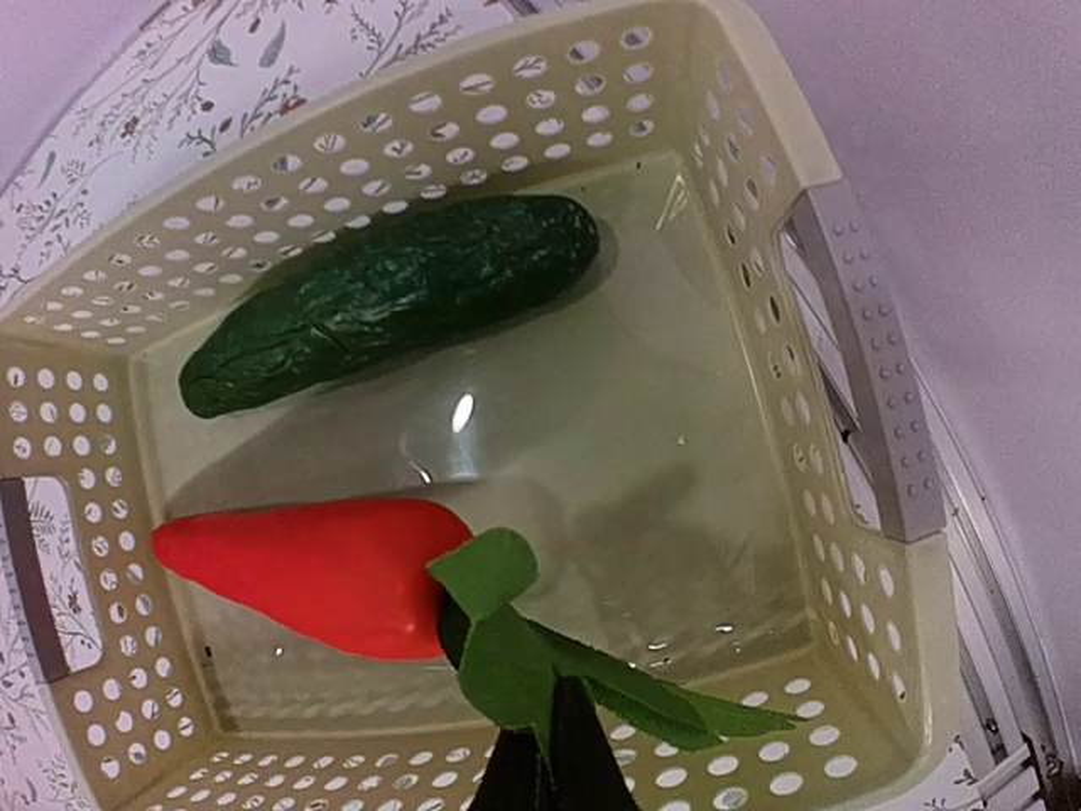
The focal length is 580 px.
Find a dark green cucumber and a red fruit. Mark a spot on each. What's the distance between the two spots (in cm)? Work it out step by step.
Dark green cucumber: at (365, 299), depth ≈ 17.2 cm
Red fruit: at (335, 570), depth ≈ 16.1 cm
Gap in the image plane ≈ 8.3 cm
Depth gap = 17.2 - 16.1 = 1.1 cm
Straight-line distance = √(gap in the image plane² + depth gap²) = √(8.3² + 1.1²) = 8.4 cm
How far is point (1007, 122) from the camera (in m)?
0.174
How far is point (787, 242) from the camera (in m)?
0.122
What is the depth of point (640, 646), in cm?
18.9
